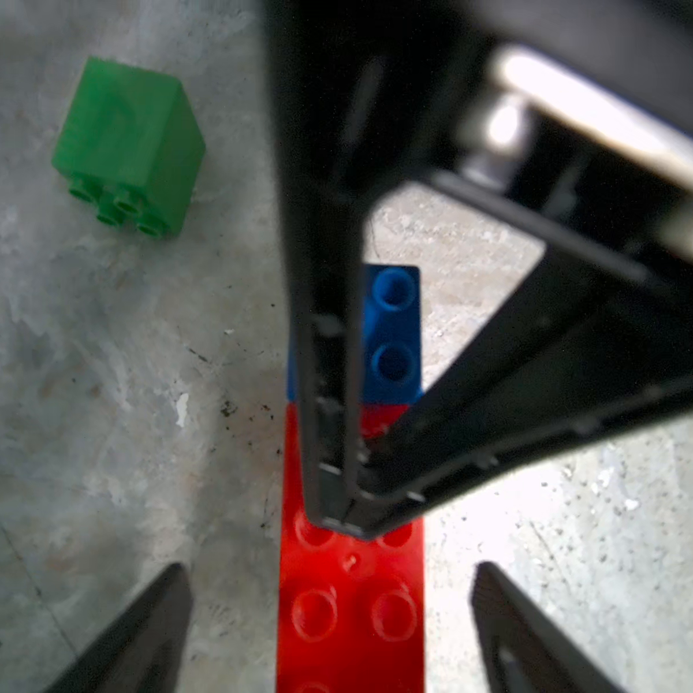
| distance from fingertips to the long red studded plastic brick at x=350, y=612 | 0.011 m. |
